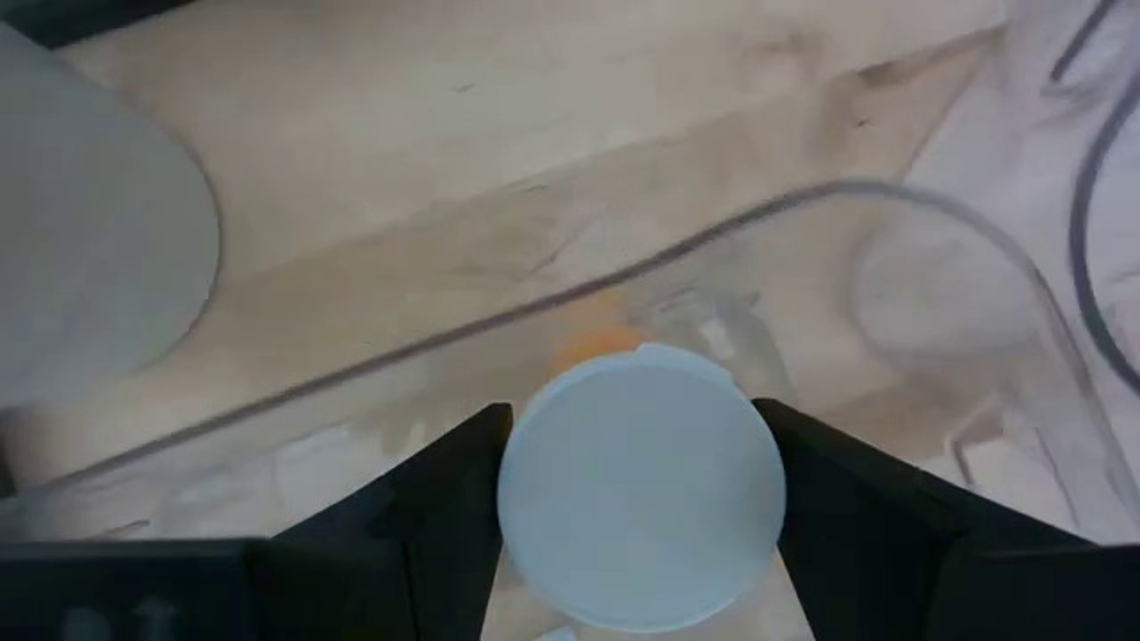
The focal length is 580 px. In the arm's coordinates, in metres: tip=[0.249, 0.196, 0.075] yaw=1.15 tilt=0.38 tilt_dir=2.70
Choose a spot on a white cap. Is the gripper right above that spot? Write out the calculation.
White cap: at (643, 485)
Going straight down, the gripper lands at: (628, 426)
Offset right in the picture ≈ 0.000 m
Offset up in the picture ≈ -0.004 m
Picture right, in the arm's axes = (cos(yaw), sin(yaw)) = (cos(1.15), sin(1.15)) = (0.408, 0.913)
Picture up, in the arm's axes = (-sin(yaw), cos(yaw)) = (-0.913, 0.408)
Move = offset right × picture right + offset up × picture up = 0.000 × (0.408, 0.913) + (-0.004) × (-0.913, 0.408) = (0.004, -0.002) m
Goal = tip + move = (0.249, 0.196) + (0.004, -0.002) = (0.253, 0.194) m
Distance to move = √(0.004² + (-0.002)²) = 0.004 m
Lined up (within 0.02 m)? 0.004 < 0.02, so yes
